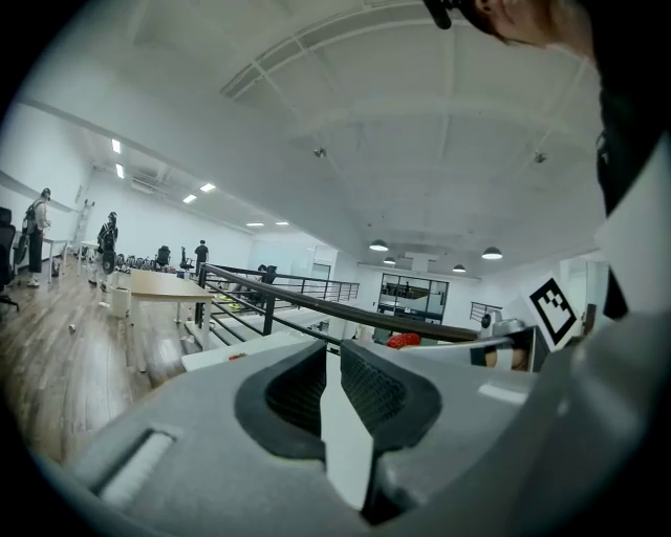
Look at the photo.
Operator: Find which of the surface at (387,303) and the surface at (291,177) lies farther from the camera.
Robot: The surface at (387,303)
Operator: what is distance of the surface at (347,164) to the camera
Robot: 10.6 feet
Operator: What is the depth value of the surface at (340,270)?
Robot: 21.7 feet
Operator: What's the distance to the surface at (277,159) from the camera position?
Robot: 8.4 feet
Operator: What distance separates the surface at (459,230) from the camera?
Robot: 15.2 feet
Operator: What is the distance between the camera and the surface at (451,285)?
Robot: 22.0 feet
